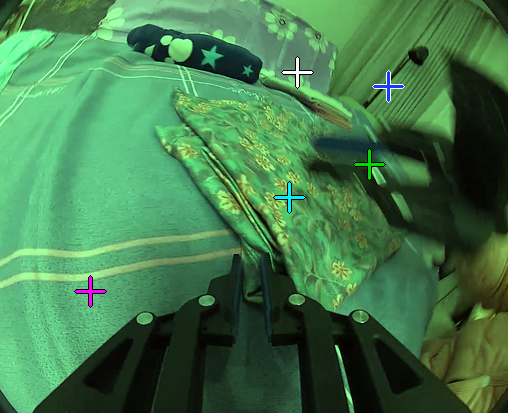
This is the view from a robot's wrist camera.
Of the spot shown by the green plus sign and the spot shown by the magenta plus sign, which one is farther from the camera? The spot shown by the green plus sign, it's more distant.
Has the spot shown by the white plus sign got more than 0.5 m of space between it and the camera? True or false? True
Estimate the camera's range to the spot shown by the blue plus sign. It's 1.14 m away.
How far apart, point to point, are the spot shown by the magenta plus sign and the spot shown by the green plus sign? It comes to 0.17 m.
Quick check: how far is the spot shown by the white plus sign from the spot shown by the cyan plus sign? Roughly 1.28 m in a straight line.
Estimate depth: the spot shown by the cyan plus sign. Approximately 0.17 m.
